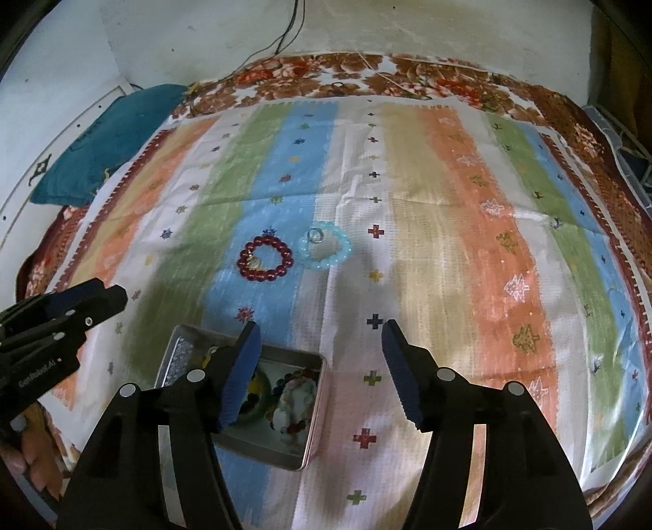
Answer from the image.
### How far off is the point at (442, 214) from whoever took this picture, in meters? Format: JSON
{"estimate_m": 0.31}

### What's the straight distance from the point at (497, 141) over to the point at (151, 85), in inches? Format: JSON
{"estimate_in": 53}

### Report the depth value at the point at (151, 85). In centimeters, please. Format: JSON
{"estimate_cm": 71}

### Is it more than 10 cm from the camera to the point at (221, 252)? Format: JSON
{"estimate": true}

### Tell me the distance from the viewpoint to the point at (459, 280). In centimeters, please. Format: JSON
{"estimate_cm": 26}

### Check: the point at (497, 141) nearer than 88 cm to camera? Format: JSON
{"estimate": true}

